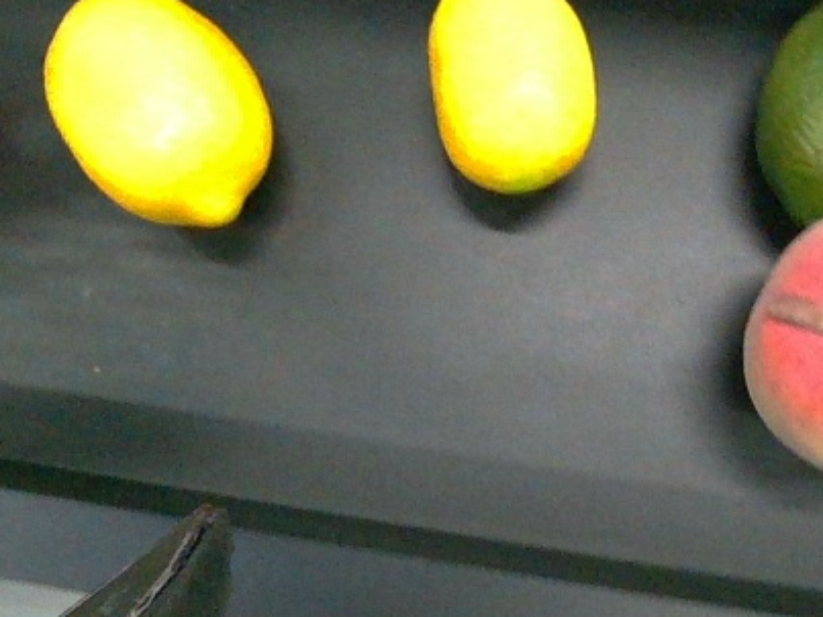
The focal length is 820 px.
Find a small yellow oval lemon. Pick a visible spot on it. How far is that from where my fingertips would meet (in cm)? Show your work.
Where the fingertips would meet: at (552, 538), depth ≈ 10.0 cm
Small yellow oval lemon: at (158, 109), depth ≈ 25.2 cm
Forward = object depth - fingertip depth = 25.2 - 10.0 = 15.2 cm
Right of the fingertips ≈ -11.1 cm
Down from the fingertips ≈ -9.9 cm
Distance = √(forward² + right² + down²) = √(15.2² + (-11.1)² + (-9.9)²) = 21.3 cm
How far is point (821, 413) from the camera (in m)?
0.227
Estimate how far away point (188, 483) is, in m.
0.292
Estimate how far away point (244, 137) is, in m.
0.263
